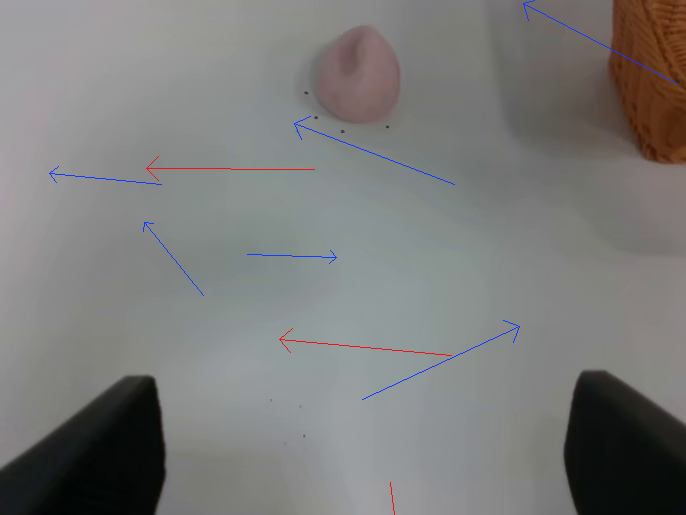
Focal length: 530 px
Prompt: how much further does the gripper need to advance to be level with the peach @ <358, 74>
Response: The peach @ <358, 74>: 0.367 m.

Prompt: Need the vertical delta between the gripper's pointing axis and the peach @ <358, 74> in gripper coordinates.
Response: 0.045 m up.

